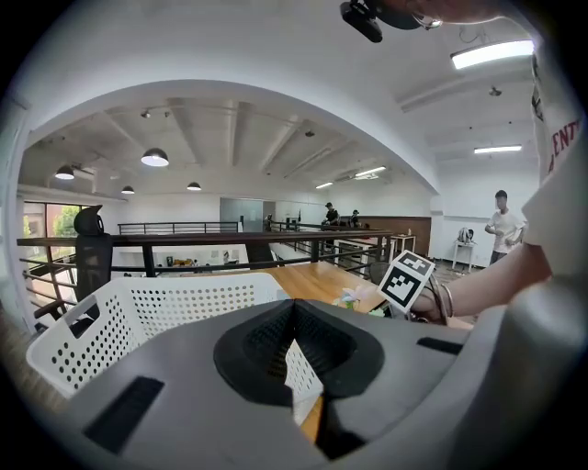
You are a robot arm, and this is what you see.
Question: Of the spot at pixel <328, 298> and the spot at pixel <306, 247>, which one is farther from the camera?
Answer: The spot at pixel <306, 247>

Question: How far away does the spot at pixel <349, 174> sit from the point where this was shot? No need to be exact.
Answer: Around 5.1 m

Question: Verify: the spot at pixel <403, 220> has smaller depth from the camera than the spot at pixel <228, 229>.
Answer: Yes

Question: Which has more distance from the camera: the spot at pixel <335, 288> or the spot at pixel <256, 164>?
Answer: The spot at pixel <256, 164>

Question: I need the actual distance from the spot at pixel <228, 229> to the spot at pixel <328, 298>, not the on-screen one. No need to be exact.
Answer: Around 6.5 m

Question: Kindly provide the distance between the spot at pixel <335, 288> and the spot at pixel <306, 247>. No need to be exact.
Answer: Around 3.5 m

